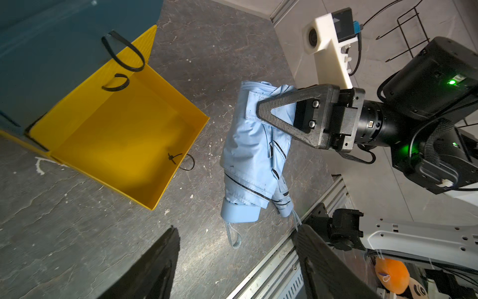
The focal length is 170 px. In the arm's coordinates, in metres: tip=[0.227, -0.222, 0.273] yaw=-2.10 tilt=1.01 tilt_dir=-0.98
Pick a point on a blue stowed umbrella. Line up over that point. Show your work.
Blue stowed umbrella: at (258, 144)
Where the gripper would land: (153, 224)
Offset right in the picture ≈ 0.056 m
Offset up in the picture ≈ 0.081 m
Picture right, in the arm's axes = (cos(yaw), sin(yaw)) = (cos(-2.10), sin(-2.10)) = (-0.505, -0.863)
Picture up, in the arm's axes = (-sin(yaw), cos(yaw)) = (0.863, -0.505)
Move = offset right * picture right + offset up * picture up = 0.056 * (-0.505, -0.863) + 0.081 * (0.863, -0.505) = (0.042, -0.089) m
Target = tip + move = (0.227, -0.222) + (0.042, -0.089) = (0.269, -0.311) m
Length of the move = sqrt(0.042^2 + (-0.089)^2) = 0.098 m
Lined up already (within 0.02 m)? 0.098 >= 0.02, so no
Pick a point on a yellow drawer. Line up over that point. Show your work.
Yellow drawer: at (113, 134)
Where the gripper would land: (153, 224)
Offset right in the picture ≈ -0.090 m
Offset up in the picture ≈ 0.136 m
Picture right, in the arm's axes = (cos(yaw), sin(yaw)) = (cos(-2.10), sin(-2.10)) = (-0.505, -0.863)
Picture up, in the arm's axes = (-sin(yaw), cos(yaw)) = (0.863, -0.505)
Move = offset right * picture right + offset up * picture up = -0.090 * (-0.505, -0.863) + 0.136 * (0.863, -0.505) = (0.163, 0.009) m
Target = tip + move = (0.227, -0.222) + (0.163, 0.009) = (0.390, -0.213) m
Length of the move = sqrt(0.163^2 + 0.009^2) = 0.163 m
Lined up already (within 0.02 m)? 0.163 >= 0.02, so no
